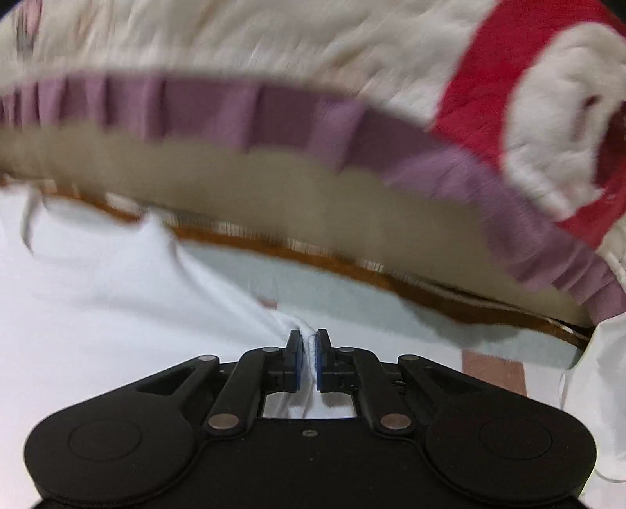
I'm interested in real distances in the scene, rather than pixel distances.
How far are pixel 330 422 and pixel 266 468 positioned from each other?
0.76 inches

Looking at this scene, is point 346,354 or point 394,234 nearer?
point 346,354

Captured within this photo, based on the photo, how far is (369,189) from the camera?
0.564 ft

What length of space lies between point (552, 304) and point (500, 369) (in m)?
0.098

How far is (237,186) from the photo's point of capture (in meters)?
0.189

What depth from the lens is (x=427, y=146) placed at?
106 mm

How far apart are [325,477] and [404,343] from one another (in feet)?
0.530

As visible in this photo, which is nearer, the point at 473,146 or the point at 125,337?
the point at 473,146

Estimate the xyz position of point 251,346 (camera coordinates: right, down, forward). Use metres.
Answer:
(-0.034, 0.046, 0.169)

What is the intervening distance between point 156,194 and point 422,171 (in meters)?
0.195

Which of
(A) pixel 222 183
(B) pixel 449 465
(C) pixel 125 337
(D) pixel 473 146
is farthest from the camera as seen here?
(A) pixel 222 183

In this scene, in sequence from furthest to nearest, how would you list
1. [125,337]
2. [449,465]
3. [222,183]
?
[222,183] > [125,337] > [449,465]

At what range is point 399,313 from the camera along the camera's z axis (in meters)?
0.206

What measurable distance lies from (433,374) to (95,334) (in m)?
0.185

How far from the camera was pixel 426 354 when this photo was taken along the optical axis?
7.30 inches

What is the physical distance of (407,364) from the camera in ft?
0.284

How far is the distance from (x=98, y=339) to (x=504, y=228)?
0.771 feet

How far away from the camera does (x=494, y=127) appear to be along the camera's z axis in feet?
0.286

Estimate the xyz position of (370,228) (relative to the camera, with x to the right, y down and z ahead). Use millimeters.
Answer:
(43, -29, 196)

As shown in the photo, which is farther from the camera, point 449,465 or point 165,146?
point 165,146

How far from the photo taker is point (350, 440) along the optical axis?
0.171 ft

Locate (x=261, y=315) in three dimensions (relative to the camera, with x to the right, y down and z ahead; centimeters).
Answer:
(-3.0, 2.9, 18.4)

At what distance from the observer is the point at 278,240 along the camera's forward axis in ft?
0.721
